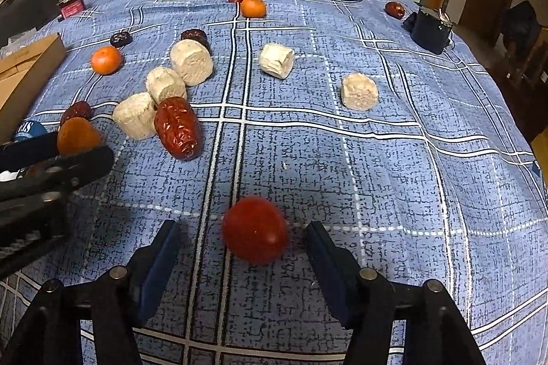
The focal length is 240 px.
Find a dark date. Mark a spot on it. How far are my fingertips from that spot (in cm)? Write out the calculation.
Where the fingertips would meet: pixel (243, 227), depth ≈ 12.9 cm
Dark date: pixel (177, 127), depth ≈ 14.1 cm
Forward = object depth − fingertip depth = 14.1 − 12.9 = 1.2 cm
Right of the fingertips ≈ -3.9 cm
Down from the fingertips ≈ -5.6 cm
Total distance = √(forward² + right² + down²) = √(1.2² + (-3.9)² + (-5.6)²) = 6.9 cm
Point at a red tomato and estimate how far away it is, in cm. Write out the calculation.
Pixel: (255, 226)
Edge pixels: (224, 217), (286, 243)
Size in pixels = √((286 − 224)² + (243 − 217)²) = 67 px
Real size ≈ 3.1 cm
Distance from the camera = focal length × real size ÷ size in pixels = 240 × 3.1 ÷ 67 = 11.1 cm
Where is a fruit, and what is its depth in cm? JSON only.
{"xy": [105, 59], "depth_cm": 20.4}
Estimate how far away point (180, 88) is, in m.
0.169
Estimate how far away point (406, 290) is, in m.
0.062
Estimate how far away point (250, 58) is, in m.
0.218
